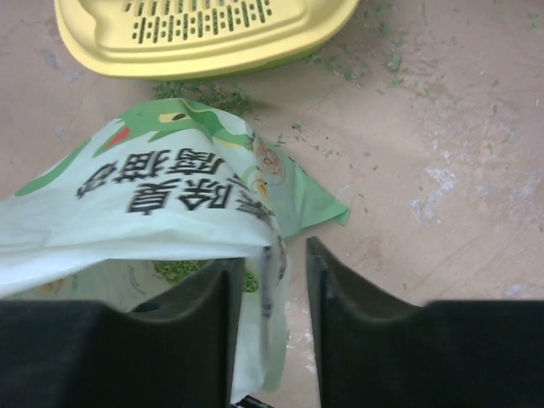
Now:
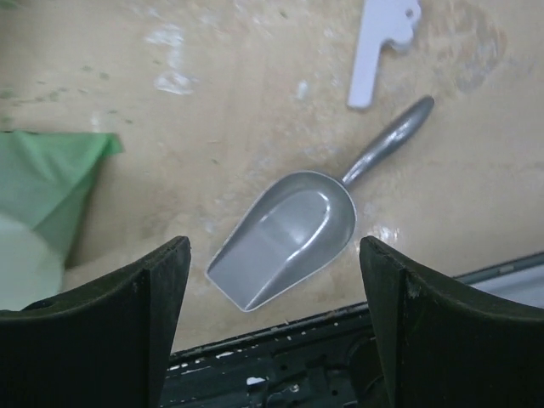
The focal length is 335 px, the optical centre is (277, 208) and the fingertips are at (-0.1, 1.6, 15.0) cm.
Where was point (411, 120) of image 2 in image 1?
out of view
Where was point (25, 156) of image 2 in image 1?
[294, 186]
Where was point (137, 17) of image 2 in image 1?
[432, 151]
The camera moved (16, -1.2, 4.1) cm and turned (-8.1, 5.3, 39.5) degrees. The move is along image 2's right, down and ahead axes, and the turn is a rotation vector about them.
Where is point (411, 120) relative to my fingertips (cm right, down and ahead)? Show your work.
Match in image 1: out of view, so can't triangulate
Depth: about 24.8 cm
Right of the camera = (x - centre x) * depth / focal length = (411 - 277) * 24.8 / 335 = 9.9 cm
Down from the camera = (y - centre y) * depth / focal length = (120 - 208) * 24.8 / 335 = -6.5 cm
Offset = (right, down, depth) - fingertips = (9.9, -6.5, 24.8) - (-0.1, 1.6, 15.0) = (10.0, -8.1, 9.8) cm
Would closing now pinch that exact spot? no
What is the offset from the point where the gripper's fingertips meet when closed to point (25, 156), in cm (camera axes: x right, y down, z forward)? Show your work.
Match in image 1: (294, 186)
Lens distortion: small
Without the rotation = (294, 186) rotated by (8.1, -5.3, -39.5) degrees = (231, 146)
Shift in x = 231 - 25 = 206 px
Pixels from centre = 231 - 277 = -46 px
Depth = (focal length * move right - pixels from centre * move ahead) / shift = (335 * 16 - (-46) * 4.1) / 206 = (5360 - (-188.6)) / 206 = 5548.6 / 206 = 26.9 cm
Right of the camera: about -20.6 cm
Down from the camera: about -4.2 cm
Offset = (right, down, depth) - fingertips = (-20.6, -4.2, 26.9) - (-0.1, 1.6, 15.0) = (-20.5, -5.8, 11.9) cm
Would closing now pinch that exact spot? no
